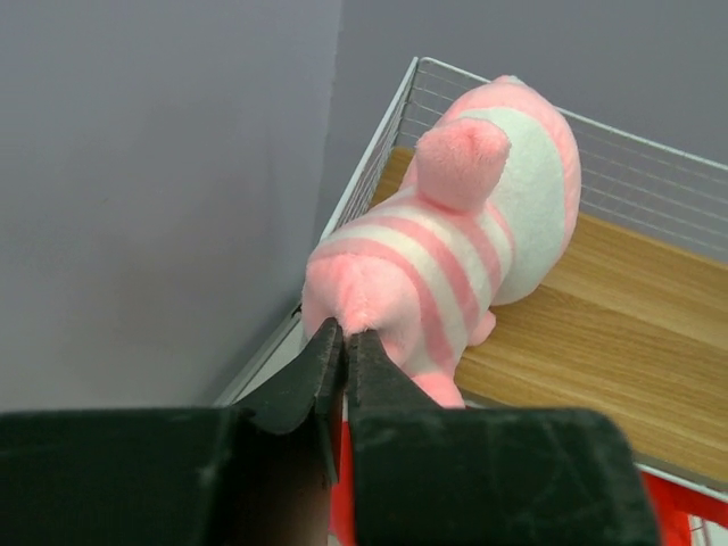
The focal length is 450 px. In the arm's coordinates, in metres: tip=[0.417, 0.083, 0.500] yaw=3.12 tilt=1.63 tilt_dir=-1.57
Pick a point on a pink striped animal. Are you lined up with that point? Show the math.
Pink striped animal: pixel (479, 221)
Spot straight below the gripper: (349, 327)
Offset right in the image ≈ 0.045 m
Offset up in the image ≈ 0.043 m
Image right, in the arm's axes = (cos(yaw), sin(yaw)) = (cos(3.12), sin(3.12)) = (-1.000, 0.022)
Image up, in the arm's axes = (-sin(yaw), cos(yaw)) = (-0.022, -1.000)
Move = offset right * image right + offset up * image up = 0.045 * (-1.000, 0.022) + 0.043 * (-0.022, -1.000) = (-0.046, -0.042) m
New position = tip + move = (0.417, 0.083) + (-0.046, -0.042) = (0.371, 0.041) m
Distance to move = sqrt((-0.046)^2 + (-0.042)^2) = 0.062 m
Lined up (within 0.02 m)? 0.062 >= 0.02, so no
